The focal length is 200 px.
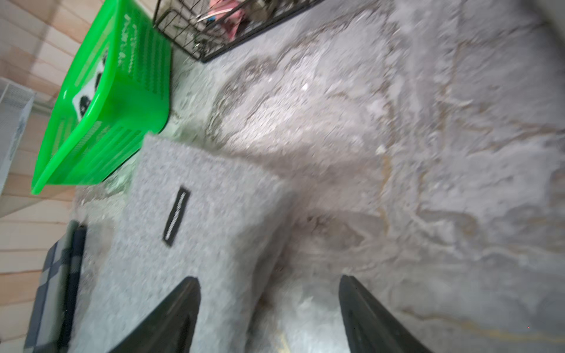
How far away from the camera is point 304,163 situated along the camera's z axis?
0.17m

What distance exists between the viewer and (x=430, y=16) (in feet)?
0.45

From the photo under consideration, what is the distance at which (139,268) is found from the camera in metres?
0.20

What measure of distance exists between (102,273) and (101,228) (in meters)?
0.23

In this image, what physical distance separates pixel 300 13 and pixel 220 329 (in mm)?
273

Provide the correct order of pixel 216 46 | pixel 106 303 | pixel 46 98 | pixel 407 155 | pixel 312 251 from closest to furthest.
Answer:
pixel 407 155 < pixel 312 251 < pixel 106 303 < pixel 216 46 < pixel 46 98

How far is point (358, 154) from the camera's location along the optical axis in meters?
0.14

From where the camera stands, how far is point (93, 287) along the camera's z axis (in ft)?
1.20

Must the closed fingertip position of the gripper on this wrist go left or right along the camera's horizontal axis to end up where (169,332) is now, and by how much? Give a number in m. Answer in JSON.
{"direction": "left", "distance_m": 0.037}

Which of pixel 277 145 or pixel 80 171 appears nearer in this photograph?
pixel 277 145

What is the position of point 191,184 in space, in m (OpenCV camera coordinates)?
(-0.074, 0.008, 0.181)

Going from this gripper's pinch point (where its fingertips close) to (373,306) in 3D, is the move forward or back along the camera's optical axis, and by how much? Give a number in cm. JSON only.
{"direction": "back", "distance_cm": 2.4}

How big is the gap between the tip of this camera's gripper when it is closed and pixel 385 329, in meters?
0.05

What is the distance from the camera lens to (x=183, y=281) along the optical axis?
0.283 ft

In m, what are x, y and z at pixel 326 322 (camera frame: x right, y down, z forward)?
(0.036, 0.092, 0.131)

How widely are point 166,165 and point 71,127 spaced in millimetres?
439

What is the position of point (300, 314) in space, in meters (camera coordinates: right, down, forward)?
(0.020, 0.094, 0.142)

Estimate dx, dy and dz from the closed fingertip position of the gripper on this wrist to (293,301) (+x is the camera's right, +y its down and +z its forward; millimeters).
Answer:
(15, 38, 51)

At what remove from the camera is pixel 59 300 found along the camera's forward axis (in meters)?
0.39

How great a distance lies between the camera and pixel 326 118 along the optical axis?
0.542ft

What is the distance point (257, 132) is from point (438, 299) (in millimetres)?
178

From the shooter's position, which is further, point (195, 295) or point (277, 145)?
point (277, 145)

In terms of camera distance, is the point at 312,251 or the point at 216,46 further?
the point at 216,46

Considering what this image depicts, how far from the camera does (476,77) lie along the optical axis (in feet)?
0.38

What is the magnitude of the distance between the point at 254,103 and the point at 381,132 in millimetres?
135

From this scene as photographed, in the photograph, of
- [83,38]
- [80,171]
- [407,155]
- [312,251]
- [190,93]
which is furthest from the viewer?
[83,38]
